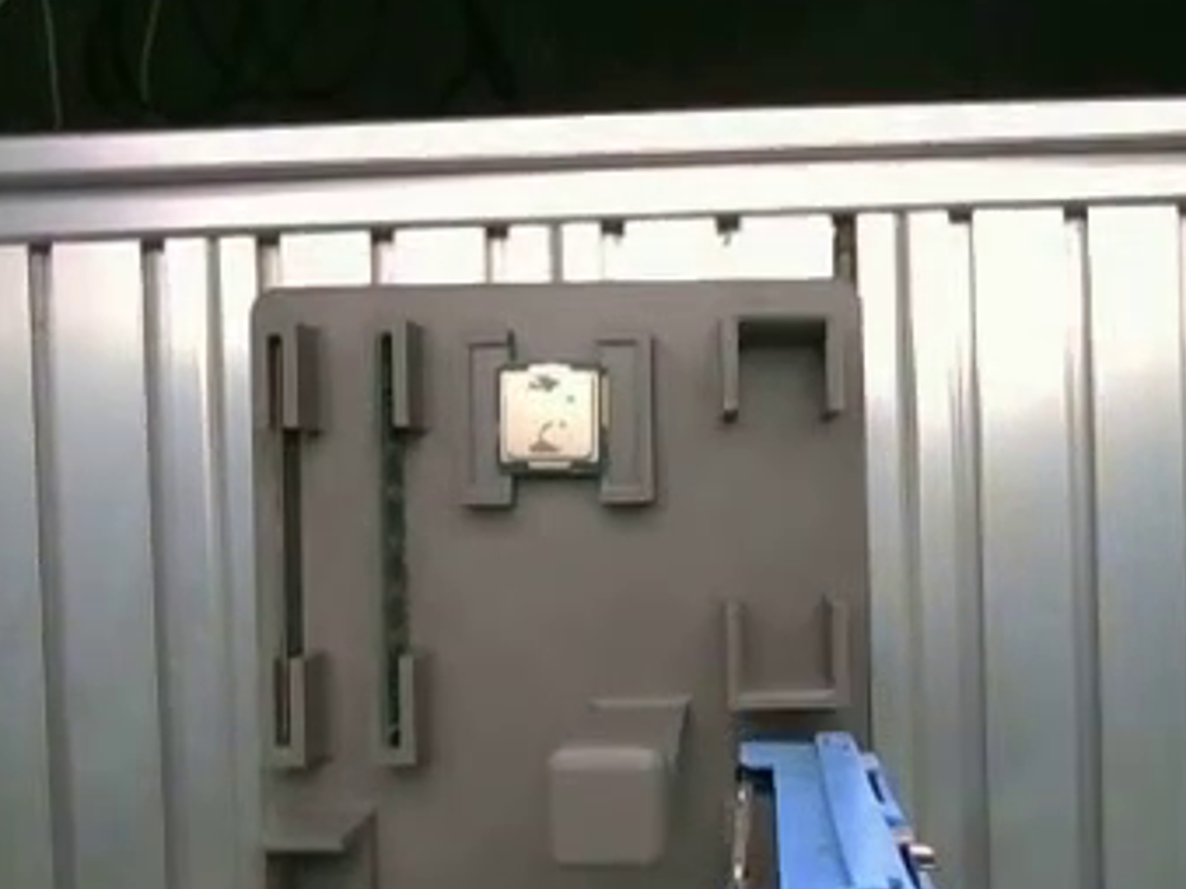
If a detector's box slid from the disk at x=820, y=841 onto the small square chip at x=551, y=411 by mistake, did it slide right or left? Format: JSON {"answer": "left"}
In standard image coordinates, where y grows downward, which of the disk at x=820, y=841 or the small square chip at x=551, y=411 has the larger y value? Format: JSON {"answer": "the disk"}
If a laser dot intended for the disk at x=820, y=841 fell on the small square chip at x=551, y=411, would the dot be off to the left or right of where it should be? Format: JSON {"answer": "left"}
